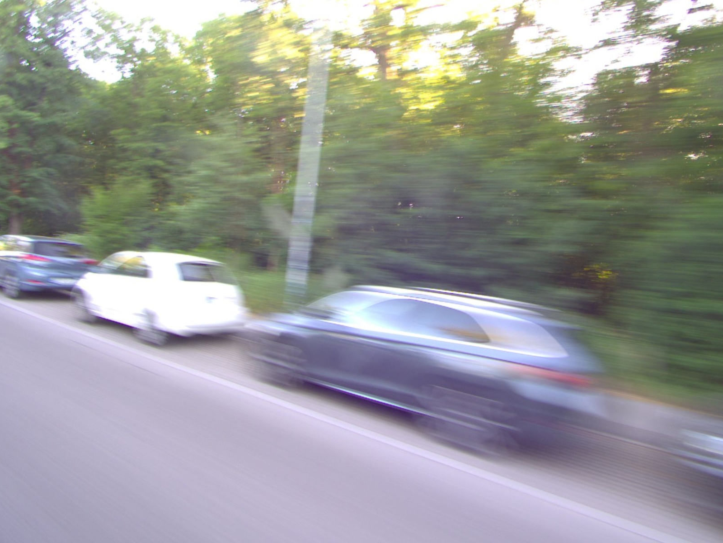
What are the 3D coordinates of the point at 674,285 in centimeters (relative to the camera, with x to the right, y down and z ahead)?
(552, 24, 755)

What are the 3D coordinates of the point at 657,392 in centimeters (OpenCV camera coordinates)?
(494, 194, 711)

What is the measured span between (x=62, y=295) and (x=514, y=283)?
1205 centimetres

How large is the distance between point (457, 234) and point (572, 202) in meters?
4.27

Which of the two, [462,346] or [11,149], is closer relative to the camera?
[462,346]

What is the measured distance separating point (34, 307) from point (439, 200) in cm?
929

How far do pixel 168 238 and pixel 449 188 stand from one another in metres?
22.1

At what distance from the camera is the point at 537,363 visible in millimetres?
3998

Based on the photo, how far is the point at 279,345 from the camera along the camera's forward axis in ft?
19.2

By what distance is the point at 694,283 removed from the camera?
7633 millimetres

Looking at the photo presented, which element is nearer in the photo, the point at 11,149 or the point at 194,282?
the point at 194,282

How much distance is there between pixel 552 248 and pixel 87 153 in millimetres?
30201

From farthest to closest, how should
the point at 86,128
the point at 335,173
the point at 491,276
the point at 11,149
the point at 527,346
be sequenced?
the point at 86,128
the point at 11,149
the point at 335,173
the point at 491,276
the point at 527,346

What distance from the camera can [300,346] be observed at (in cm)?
561

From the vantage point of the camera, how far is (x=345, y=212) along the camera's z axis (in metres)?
11.0

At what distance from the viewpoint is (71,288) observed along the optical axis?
37.0 ft

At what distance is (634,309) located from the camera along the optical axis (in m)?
7.89

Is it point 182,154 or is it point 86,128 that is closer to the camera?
point 182,154

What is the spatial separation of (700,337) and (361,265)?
6.64 meters

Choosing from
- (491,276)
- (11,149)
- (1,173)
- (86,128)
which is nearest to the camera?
(491,276)

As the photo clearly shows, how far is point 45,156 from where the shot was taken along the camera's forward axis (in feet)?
78.1

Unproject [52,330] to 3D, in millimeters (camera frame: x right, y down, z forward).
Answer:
(-5326, 987, 8028)

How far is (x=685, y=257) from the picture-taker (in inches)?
302
